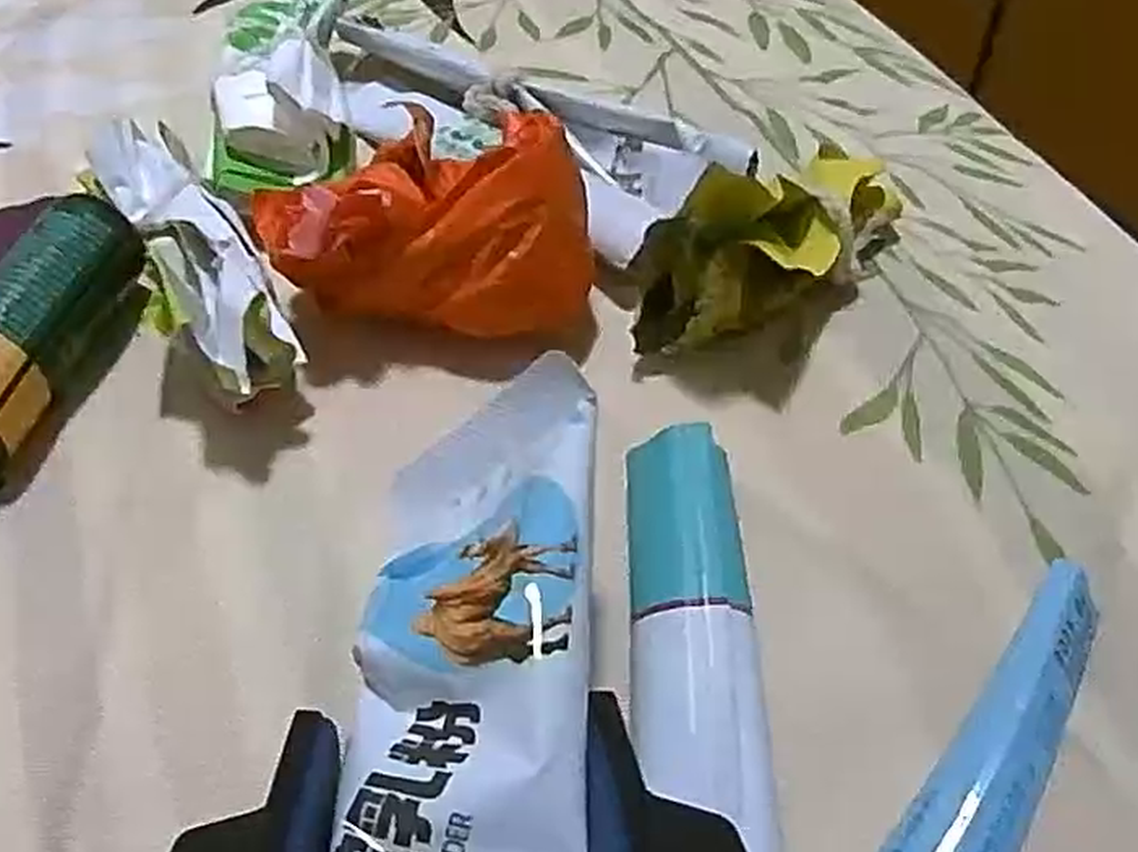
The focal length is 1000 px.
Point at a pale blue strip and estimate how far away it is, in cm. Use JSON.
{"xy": [989, 783], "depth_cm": 11.6}
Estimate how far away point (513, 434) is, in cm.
13.1
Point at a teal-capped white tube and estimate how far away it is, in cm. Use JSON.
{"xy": [693, 653], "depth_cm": 13.3}
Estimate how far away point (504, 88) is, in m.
0.220
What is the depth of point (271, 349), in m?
0.156
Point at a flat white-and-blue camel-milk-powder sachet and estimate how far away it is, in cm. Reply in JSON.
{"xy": [474, 766], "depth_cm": 10.5}
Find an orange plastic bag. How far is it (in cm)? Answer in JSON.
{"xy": [438, 224], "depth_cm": 16.5}
